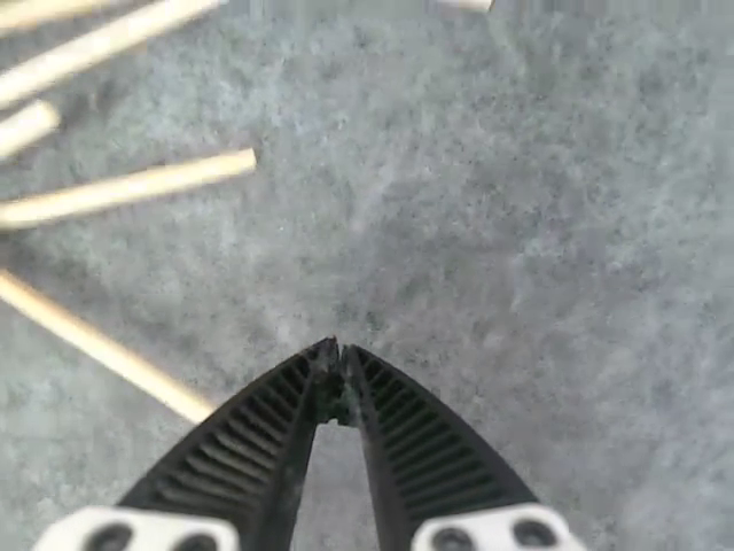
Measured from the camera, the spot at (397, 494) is 3.4 inches away.
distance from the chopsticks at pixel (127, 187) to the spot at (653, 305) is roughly 5.8 inches
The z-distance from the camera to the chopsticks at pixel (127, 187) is 5.3 inches.
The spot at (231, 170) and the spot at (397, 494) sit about 3.6 inches from each other.
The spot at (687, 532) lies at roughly 6.0 inches from the camera.
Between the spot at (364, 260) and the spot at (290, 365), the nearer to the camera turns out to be the spot at (290, 365).
